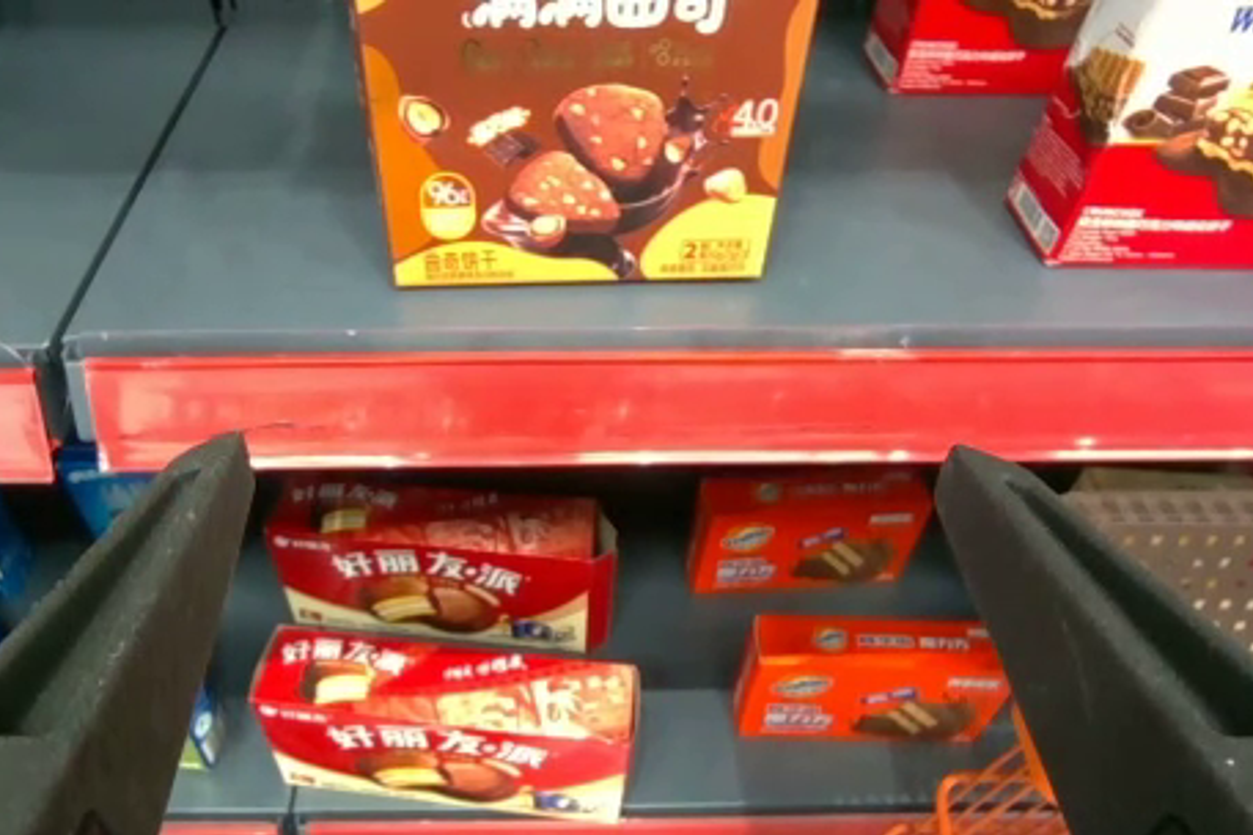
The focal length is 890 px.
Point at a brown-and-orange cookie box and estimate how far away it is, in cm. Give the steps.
Pixel: (435, 723)
Edge pixels: (252, 700), (631, 745)
Size in the image = sqrt((631 - 252)^2 + (745 - 700)^2) = 382 px
Physical size: about 21.9 cm
Depth = focal length * physical size / size in the image = 890 * 21.9 / 382 = 51.0 cm
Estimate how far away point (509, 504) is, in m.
0.616
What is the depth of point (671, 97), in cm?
26.5
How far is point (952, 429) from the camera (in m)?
0.311
